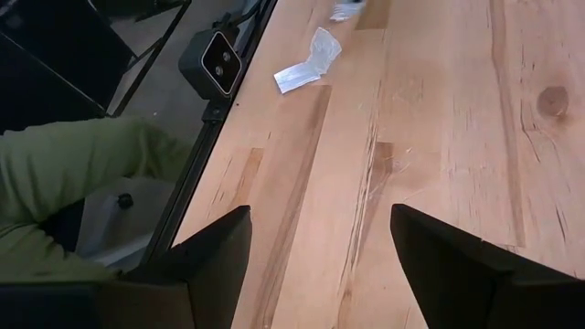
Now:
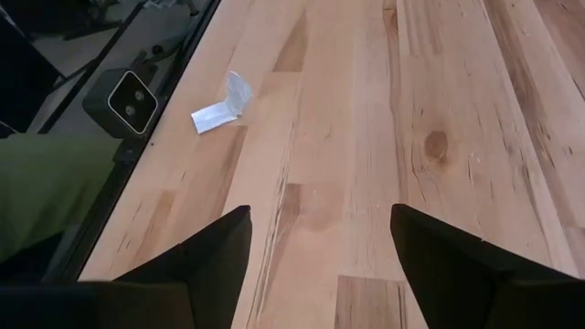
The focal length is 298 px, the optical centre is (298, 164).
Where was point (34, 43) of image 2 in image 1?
[111, 25]
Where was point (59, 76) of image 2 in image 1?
[133, 56]
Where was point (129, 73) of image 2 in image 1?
[218, 34]
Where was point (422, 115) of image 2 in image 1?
[534, 69]
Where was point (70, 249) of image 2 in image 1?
[171, 199]
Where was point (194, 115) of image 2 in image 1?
[276, 76]
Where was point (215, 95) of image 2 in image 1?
[296, 56]
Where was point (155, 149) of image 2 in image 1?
[241, 109]
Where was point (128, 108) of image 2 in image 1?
[217, 68]
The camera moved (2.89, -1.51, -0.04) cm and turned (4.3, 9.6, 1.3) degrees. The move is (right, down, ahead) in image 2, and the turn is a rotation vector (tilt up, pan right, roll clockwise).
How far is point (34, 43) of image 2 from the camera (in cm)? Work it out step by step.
In image 1: (111, 25)
Lens distortion: small
Without the rotation = (111, 25) rotated by (-4.3, -9.6, -1.3) degrees = (37, 40)
Disparity in x = 37 - 34 = 3 px, too small to triangulate
Depth by eye: about 215.7 cm
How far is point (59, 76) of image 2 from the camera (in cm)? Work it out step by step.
In image 1: (133, 56)
Lens distortion: small
Without the rotation = (133, 56) rotated by (-4.3, -9.6, -1.3) degrees = (63, 74)
Disparity in x = 63 - 59 = 4 px, too small to triangulate
Depth by eye: about 185.8 cm
